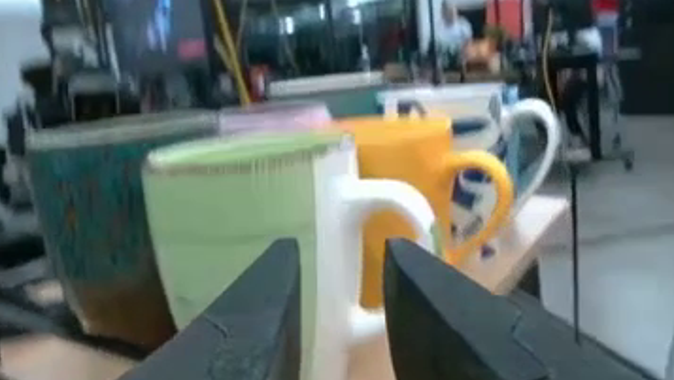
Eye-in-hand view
Question: I need to know which is nearer the camera, pixel column 127, row 312 or pixel column 314, row 59.
Answer: Pixel column 127, row 312.

Question: Is pixel column 491, row 261 nearer the camera than pixel column 329, row 208, or is it the reverse?
Answer: Pixel column 329, row 208.

Question: Depth estimate for pixel column 471, row 350, please. (in millimetres)
Answer: 72 mm.

Question: Distance of pixel column 404, row 165 from the lens, in millimetres?
Answer: 298 mm.

Question: Determine the distance from pixel column 329, row 208 to pixel column 404, row 165. (in millimetres)
Answer: 82 mm.

Question: For this image, determine the depth of pixel column 455, row 103. (in millimetres)
Answer: 364 mm.

